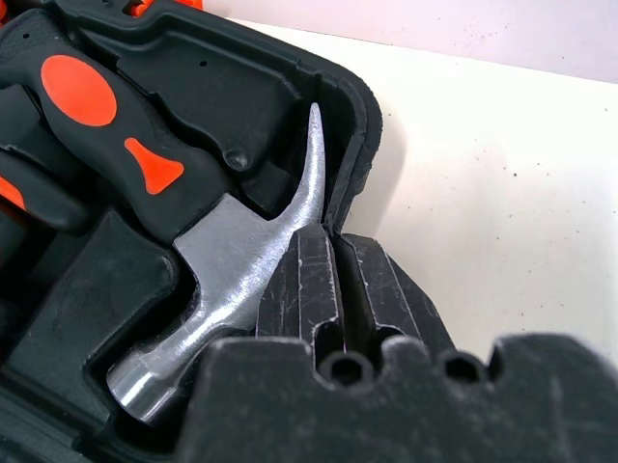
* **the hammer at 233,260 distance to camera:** 4.2 in.
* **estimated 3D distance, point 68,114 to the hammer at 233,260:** 3.2 in.
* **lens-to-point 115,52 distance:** 5.8 in.
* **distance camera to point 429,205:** 5.9 in.
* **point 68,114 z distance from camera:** 5.1 in.
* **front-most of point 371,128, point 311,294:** Point 311,294.
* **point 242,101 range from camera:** 5.4 in.
